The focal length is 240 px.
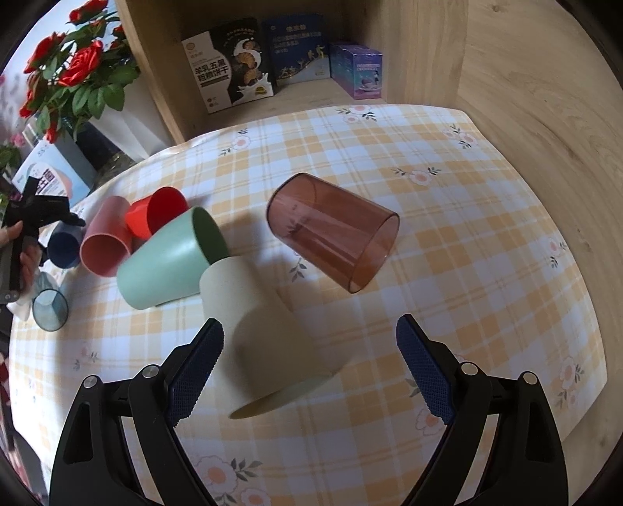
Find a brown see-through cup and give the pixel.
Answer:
(331, 230)

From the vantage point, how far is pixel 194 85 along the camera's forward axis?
1.308ft

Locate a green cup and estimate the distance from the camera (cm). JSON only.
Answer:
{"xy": [171, 260], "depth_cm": 17.0}

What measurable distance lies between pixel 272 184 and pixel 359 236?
0.555 feet

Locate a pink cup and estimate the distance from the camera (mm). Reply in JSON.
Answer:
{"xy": [104, 241], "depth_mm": 238}

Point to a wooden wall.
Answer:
(545, 97)

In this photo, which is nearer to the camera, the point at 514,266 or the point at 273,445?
the point at 273,445

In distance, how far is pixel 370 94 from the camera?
43.0cm

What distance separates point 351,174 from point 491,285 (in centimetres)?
20.4

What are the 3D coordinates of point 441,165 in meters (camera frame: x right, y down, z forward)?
(0.185, -0.129, 0.277)

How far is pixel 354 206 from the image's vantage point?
166 millimetres

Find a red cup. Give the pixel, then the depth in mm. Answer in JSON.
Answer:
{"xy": [155, 212], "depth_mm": 217}

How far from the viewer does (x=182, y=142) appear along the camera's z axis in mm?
353

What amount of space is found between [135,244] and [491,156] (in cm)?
54.9

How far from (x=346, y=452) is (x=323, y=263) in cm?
15.0

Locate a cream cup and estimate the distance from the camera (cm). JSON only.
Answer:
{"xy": [264, 334], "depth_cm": 13.0}

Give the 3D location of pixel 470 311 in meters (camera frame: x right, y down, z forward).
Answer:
(0.148, 0.048, 0.179)

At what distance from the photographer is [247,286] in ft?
0.516

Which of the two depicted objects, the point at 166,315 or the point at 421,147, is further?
the point at 421,147

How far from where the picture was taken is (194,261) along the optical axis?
0.170 metres

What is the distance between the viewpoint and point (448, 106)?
36.1 centimetres

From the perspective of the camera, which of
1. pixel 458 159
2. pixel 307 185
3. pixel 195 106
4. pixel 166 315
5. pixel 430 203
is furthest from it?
pixel 195 106

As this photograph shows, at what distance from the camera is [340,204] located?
170mm
